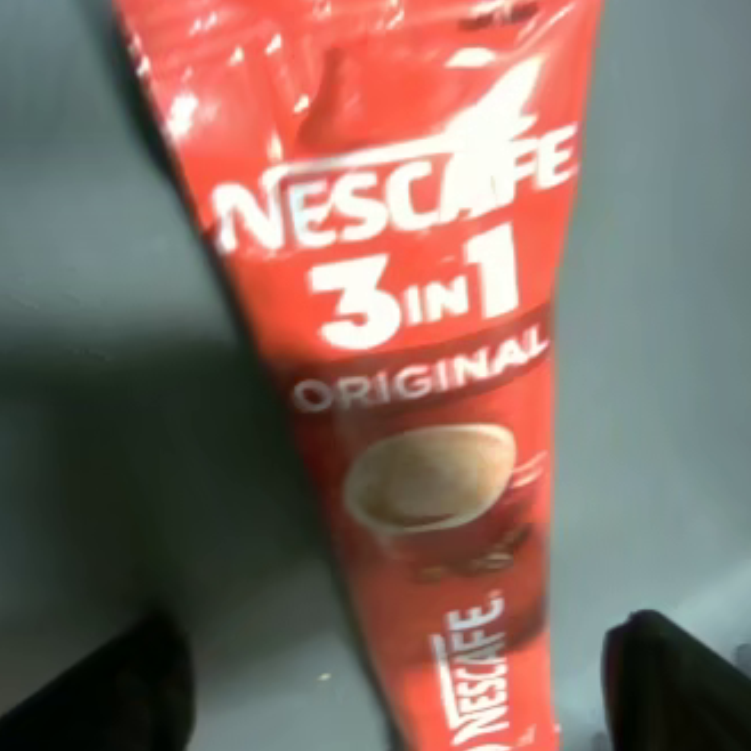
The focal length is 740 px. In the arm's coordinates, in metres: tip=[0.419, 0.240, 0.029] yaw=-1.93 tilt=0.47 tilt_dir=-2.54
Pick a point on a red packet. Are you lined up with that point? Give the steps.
Red packet: pixel (370, 97)
Where the gripper would land: (396, 643)
Gap right in the picture ≈ 0.000 m
Gap up in the picture ≈ 0.068 m
Picture right, in the arm's axes = (cos(yaw), sin(yaw)) = (cos(-1.93), sin(-1.93)) = (-0.352, -0.936)
Picture up, in the arm's axes = (-sin(yaw), cos(yaw)) = (0.936, -0.352)
Move = gap right * picture right + gap up * picture up = 0.000 * (-0.352, -0.936) + 0.068 * (0.936, -0.352) = (0.064, -0.024) m
Goal = tip + move = (0.419, 0.240) + (0.064, -0.024) = (0.483, 0.216) m
Length of the move = sqrt(0.064^2 + (-0.024)^2) = 0.068 m
Lined up (within 0.02 m)? 0.068 >= 0.02, so no
